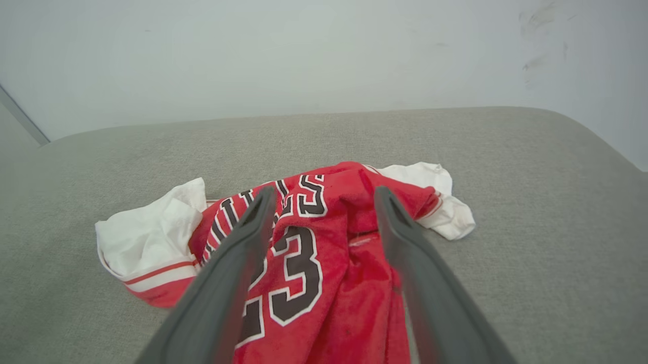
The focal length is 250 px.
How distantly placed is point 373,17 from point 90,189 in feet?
1.87

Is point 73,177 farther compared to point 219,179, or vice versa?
point 73,177

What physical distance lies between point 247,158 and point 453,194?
0.870 feet

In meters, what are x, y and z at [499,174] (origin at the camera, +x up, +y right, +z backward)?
(0.006, 0.205, -0.281)

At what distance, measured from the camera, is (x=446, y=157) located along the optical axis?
31.1cm

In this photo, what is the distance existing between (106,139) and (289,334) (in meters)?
0.55

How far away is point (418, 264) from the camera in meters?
0.07

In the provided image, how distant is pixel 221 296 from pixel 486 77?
0.66 meters

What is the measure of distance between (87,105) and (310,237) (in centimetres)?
89.1

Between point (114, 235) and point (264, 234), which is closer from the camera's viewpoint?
point (264, 234)

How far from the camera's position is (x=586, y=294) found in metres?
0.18

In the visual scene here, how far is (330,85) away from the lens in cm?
58.5

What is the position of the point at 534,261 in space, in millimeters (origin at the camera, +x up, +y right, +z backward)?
(-70, 179, -202)

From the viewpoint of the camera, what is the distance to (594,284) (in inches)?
7.22

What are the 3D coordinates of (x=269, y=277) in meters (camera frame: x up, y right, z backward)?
(-0.078, -0.043, -0.196)

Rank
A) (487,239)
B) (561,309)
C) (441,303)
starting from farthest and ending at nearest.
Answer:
1. (487,239)
2. (561,309)
3. (441,303)

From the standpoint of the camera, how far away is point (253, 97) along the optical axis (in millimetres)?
625

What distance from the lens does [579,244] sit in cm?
20.8

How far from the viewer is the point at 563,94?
1.728 feet

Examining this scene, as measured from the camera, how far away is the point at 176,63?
592mm

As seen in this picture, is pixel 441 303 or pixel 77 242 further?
pixel 77 242

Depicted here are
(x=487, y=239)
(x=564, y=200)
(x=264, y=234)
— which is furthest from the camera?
(x=564, y=200)
